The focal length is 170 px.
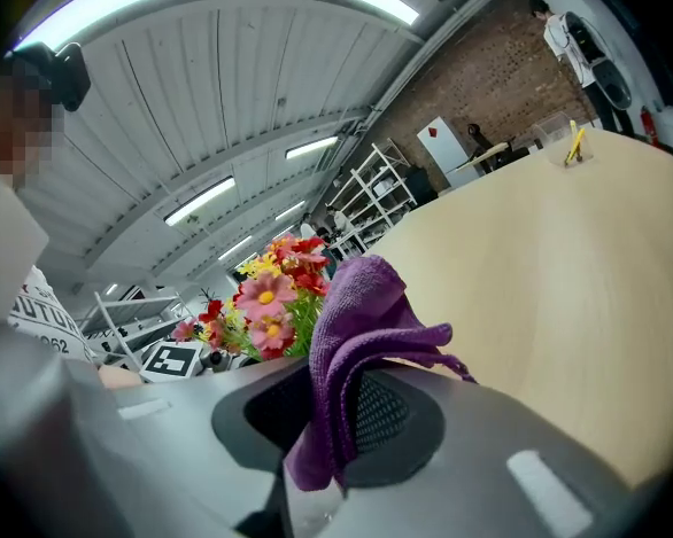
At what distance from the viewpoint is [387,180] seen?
11.821ft

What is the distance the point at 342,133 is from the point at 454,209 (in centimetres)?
422.7

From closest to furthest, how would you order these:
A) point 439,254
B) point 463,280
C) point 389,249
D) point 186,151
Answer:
point 463,280
point 439,254
point 389,249
point 186,151

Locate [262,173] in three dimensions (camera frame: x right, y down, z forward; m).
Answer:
(-1.575, -2.050, 3.287)

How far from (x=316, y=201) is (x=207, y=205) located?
3409 millimetres

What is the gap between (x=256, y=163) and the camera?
2.821 metres

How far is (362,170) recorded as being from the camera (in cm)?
396.1

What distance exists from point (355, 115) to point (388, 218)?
249.0 centimetres

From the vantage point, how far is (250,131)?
2002 mm

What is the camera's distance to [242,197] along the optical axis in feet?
11.756

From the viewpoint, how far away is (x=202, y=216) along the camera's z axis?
117.05 inches

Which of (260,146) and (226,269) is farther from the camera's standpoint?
(226,269)

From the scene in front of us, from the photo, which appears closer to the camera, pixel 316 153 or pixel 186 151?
pixel 186 151

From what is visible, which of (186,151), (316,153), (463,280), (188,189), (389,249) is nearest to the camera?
(463,280)

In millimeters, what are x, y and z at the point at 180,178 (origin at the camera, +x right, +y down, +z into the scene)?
(-2106, -1246, 1717)

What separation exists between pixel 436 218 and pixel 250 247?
5374 millimetres

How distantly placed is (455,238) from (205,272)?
591.2 cm

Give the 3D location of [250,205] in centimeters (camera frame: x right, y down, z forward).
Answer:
(-211.5, -157.6, 391.8)

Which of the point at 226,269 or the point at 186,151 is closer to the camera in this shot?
the point at 186,151

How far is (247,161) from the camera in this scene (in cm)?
244.7

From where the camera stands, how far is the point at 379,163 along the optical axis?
3854 millimetres

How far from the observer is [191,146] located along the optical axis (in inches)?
58.35

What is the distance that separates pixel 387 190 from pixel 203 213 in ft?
13.001
